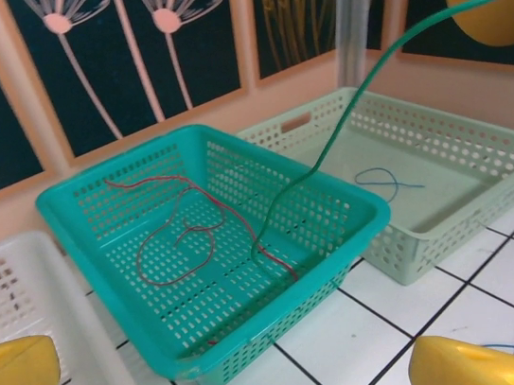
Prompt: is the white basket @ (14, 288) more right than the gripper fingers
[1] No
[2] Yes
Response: [1]

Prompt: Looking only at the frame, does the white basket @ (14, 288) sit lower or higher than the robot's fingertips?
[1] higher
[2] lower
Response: [1]

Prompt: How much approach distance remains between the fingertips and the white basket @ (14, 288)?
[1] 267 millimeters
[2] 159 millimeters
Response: [1]

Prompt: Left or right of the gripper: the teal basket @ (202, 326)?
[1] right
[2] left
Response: [2]

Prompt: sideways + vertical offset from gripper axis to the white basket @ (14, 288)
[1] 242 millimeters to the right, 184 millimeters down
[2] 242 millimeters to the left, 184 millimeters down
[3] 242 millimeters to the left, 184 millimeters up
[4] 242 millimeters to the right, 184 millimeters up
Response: [2]

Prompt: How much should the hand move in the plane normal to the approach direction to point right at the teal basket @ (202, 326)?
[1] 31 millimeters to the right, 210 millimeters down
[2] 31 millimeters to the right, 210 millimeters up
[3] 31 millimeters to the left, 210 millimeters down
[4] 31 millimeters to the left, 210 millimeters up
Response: [3]

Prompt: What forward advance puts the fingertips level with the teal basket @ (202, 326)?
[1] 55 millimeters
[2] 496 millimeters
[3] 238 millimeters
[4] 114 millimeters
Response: [3]

